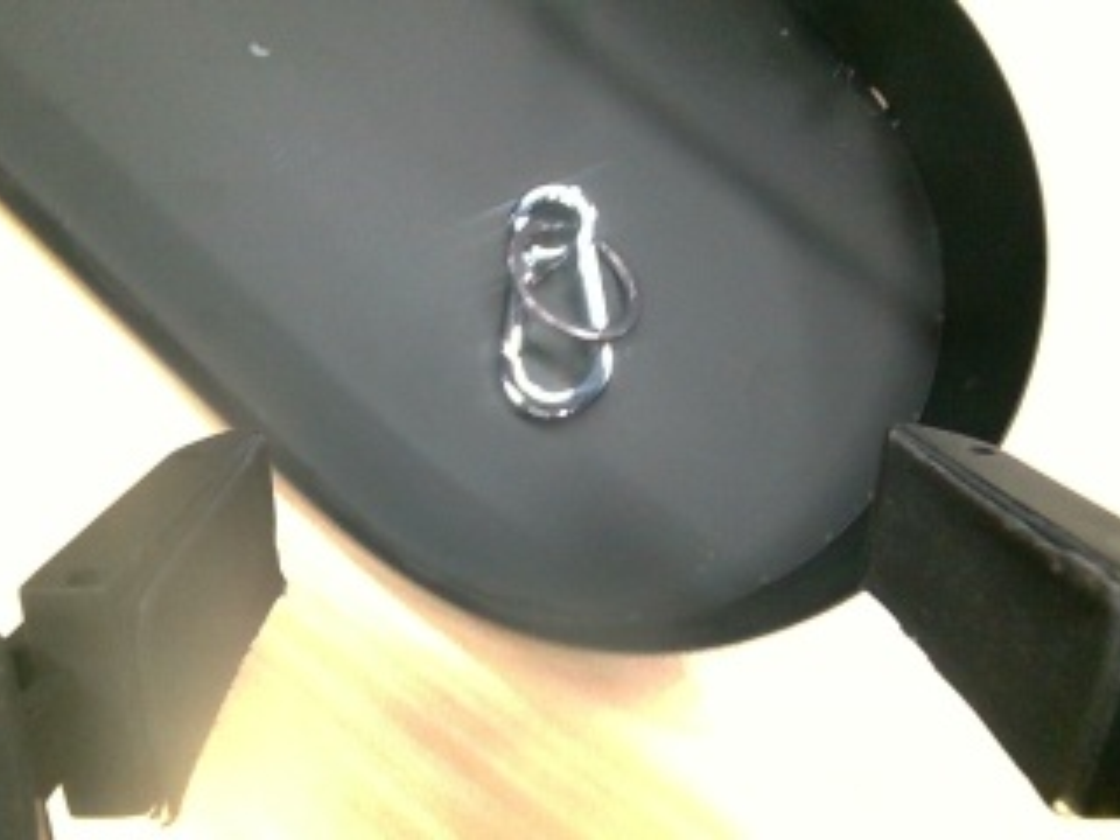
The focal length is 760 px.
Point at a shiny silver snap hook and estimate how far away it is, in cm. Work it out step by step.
Location: (551, 250)
Endpoints: (567, 415), (575, 188)
Size in pixels = √((575 - 567)² + (415 - 188)²) = 227 px
True size ≈ 5.0 cm
Depth = focal length × true size / size in pixels = 760 × 5.0 / 227 = 16.7 cm
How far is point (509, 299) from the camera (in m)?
0.162
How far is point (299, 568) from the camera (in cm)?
15.4
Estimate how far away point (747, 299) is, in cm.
16.5
